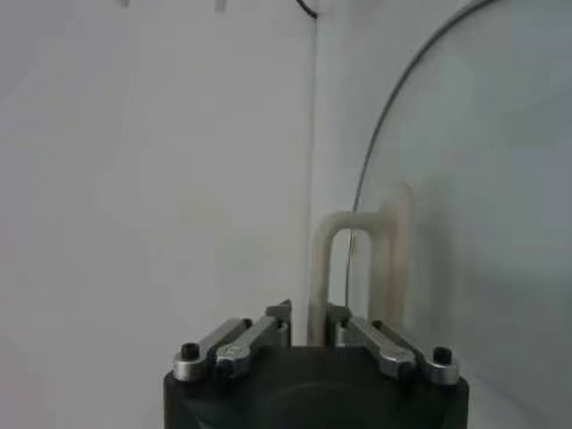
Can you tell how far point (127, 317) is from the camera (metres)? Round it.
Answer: Depth: 0.52 metres.
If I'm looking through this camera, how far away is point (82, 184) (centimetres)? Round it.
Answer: Looks like 51 centimetres.
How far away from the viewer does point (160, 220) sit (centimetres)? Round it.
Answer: It's 52 centimetres away.
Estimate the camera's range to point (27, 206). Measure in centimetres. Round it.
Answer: About 50 centimetres.
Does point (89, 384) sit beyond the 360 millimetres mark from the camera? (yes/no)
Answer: yes
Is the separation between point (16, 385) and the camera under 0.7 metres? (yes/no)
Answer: yes
